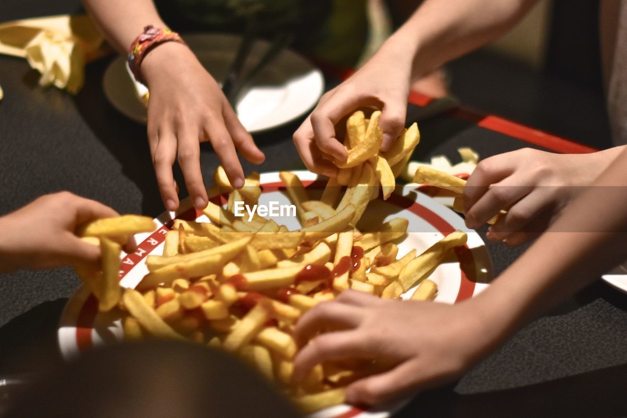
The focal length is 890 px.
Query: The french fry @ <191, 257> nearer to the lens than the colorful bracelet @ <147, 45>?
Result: yes
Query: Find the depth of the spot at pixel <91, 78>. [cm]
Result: The camera is 88.4 centimetres from the spot at pixel <91, 78>.
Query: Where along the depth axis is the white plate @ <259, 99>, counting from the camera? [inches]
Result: Close to 33.4 inches.
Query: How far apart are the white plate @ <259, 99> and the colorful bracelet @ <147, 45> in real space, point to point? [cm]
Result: They're about 14.1 centimetres apart.
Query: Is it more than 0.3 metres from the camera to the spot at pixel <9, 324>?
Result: yes
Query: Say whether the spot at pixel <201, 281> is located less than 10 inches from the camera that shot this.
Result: no
